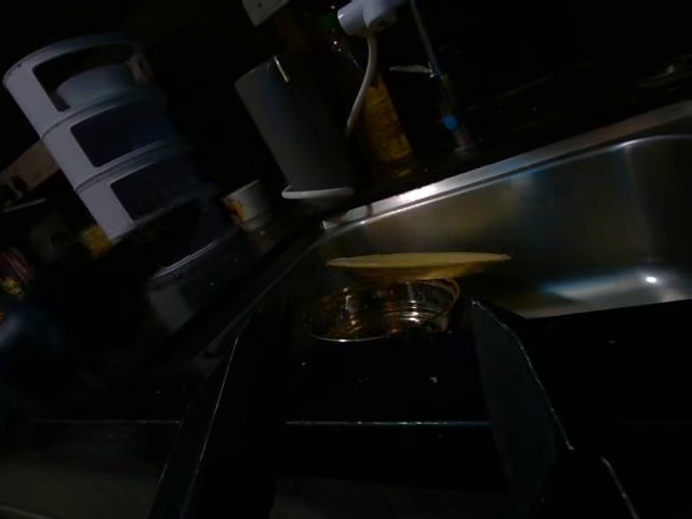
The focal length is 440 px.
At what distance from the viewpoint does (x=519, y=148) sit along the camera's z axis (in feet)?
1.791

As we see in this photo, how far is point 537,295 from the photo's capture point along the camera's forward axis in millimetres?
572

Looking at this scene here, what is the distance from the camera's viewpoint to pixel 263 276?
57.9cm

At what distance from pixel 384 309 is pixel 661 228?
311 mm

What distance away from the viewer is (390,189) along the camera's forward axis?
0.652 meters

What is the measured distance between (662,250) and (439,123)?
33.4cm

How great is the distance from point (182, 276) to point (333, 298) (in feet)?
1.111

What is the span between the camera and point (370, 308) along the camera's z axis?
508 mm

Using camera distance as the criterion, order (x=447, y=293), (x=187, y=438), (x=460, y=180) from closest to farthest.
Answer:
(x=187, y=438) → (x=447, y=293) → (x=460, y=180)

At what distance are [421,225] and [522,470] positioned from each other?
0.541 metres

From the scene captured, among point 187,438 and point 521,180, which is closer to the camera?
point 187,438

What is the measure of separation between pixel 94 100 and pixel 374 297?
0.549 metres

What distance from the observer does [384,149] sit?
68.0 cm

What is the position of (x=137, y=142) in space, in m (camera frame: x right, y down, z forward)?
(-0.345, -0.183, 0.743)

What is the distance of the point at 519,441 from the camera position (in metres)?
0.078

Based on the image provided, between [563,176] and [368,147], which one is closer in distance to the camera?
[563,176]

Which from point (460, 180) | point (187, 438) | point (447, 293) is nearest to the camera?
point (187, 438)

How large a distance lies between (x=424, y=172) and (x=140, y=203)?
1.561 feet

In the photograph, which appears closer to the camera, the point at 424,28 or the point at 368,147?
the point at 424,28

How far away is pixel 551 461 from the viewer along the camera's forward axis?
6.8cm

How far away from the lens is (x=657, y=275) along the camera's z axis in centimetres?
48.5

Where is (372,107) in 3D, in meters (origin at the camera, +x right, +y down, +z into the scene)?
(0.045, -0.209, 0.642)

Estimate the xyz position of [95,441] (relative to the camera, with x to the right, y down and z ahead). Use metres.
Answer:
(-0.173, 0.135, 0.307)
